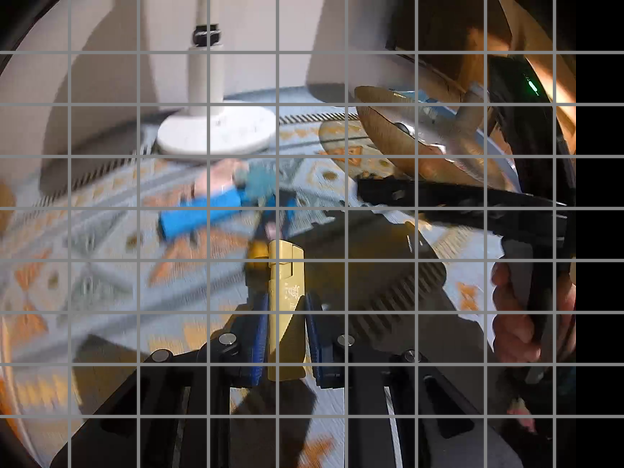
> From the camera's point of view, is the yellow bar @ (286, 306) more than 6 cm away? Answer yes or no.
yes
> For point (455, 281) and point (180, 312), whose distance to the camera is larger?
I'd go with point (455, 281).
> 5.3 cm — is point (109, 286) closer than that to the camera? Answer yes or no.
no
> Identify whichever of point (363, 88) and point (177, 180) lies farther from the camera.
Looks like point (363, 88).
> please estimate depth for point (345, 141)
It's 28.4 cm away.
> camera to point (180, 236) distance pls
15.9 cm, roughly.
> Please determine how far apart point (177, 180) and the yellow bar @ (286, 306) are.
approx 16.4 cm
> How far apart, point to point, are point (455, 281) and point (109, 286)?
roughly 30.4 cm
